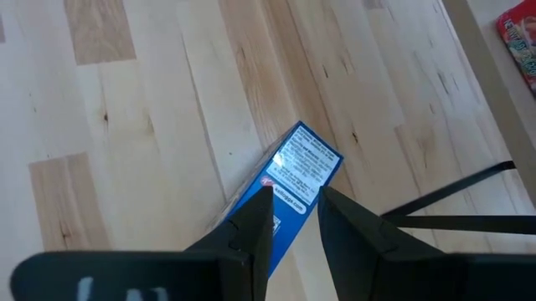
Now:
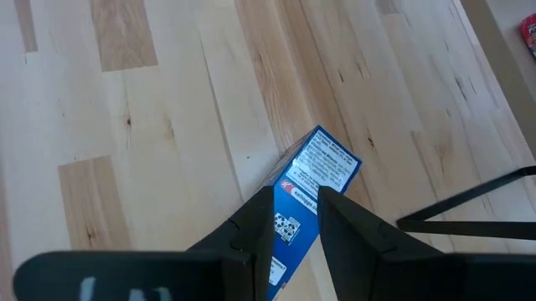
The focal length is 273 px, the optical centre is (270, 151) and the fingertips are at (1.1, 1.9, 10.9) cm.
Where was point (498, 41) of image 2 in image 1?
[478, 40]
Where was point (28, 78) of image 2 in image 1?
out of view
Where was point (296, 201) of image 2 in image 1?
[277, 197]
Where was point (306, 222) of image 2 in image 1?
[286, 219]
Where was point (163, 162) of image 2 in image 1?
[143, 159]
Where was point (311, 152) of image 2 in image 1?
[292, 148]
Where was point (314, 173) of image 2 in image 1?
[295, 169]
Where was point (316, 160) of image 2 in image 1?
[297, 156]
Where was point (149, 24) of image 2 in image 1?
[127, 17]
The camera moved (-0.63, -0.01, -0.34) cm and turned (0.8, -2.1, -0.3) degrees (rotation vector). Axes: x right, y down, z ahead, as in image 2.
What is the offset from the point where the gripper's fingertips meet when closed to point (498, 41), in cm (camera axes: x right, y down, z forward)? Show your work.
Same point in image 1: (478, 40)
Lens distortion: small
With the camera's turn undone = (478, 40) rotated by (-0.8, 2.1, 0.3) degrees = (494, 42)
Disparity in x = 494 - 498 = -4 px, too small to triangulate
Estimated depth ≈ 15.4 cm
Right of the camera ≈ 13.1 cm
Down from the camera ≈ -6.4 cm
Offset = (right, down, depth) - fingertips = (13.1, -6.4, 15.4) - (1.1, 1.9, 10.9) = (12.0, -8.3, 4.5) cm
Would the fingertips close on that exact spot? no
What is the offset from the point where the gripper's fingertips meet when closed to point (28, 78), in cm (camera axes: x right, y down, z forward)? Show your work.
Same point in image 1: out of view, so can't triangulate
Estimated depth ≈ 21.7 cm
Right of the camera ≈ -19.6 cm
Down from the camera ≈ -6.0 cm
Offset = (right, down, depth) - fingertips = (-19.6, -6.0, 21.7) - (1.1, 1.9, 10.9) = (-20.7, -7.9, 10.8) cm
Would the fingertips close on that exact spot? no
